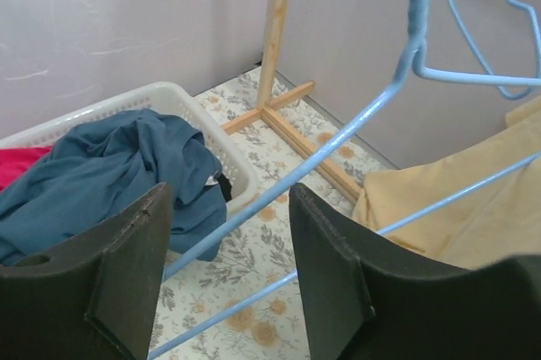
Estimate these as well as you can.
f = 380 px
Along the tool axis, the teal garment located at <109, 160> sits beyond the tool tip by 18.0 centimetres.
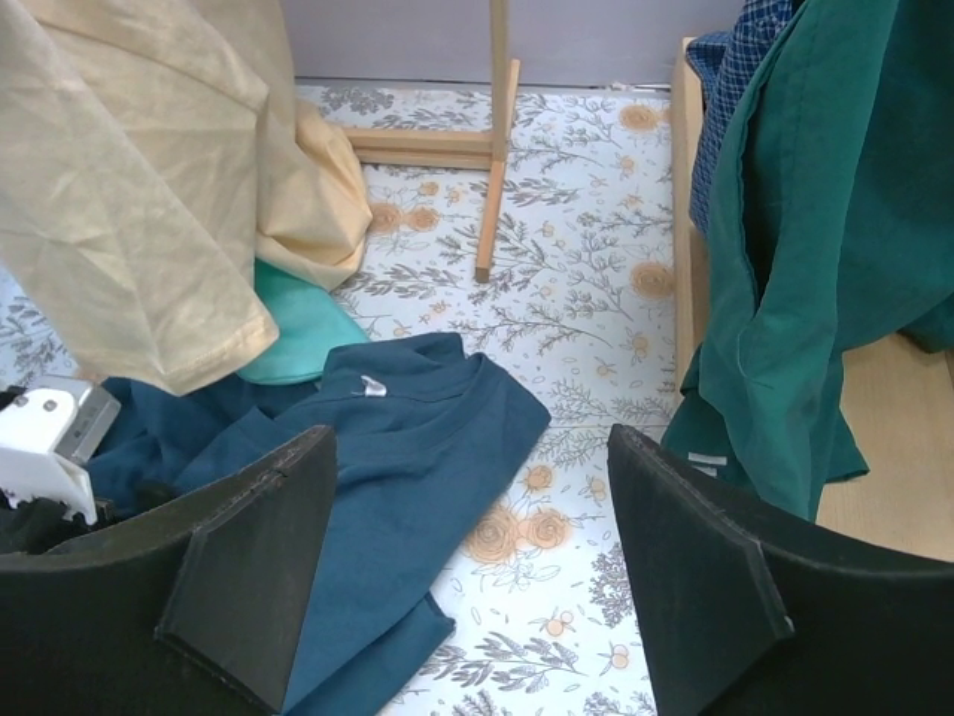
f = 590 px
Along the tool axis, the plaid shirt located at <760, 23> sits beyond the tool tip by 17.2 centimetres.
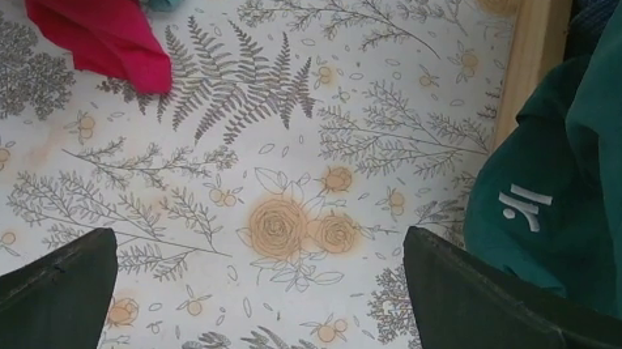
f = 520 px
Along the tool axis, the floral table cloth located at <323, 126> sits beyond the tool tip by 18.9 centimetres.
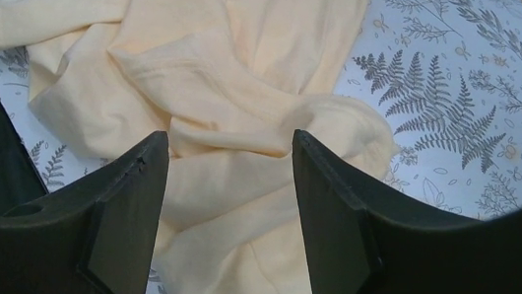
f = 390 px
Along the tool axis, the flowered table cloth located at <451, 51> sits beyond the tool tip by 20.4 centimetres.
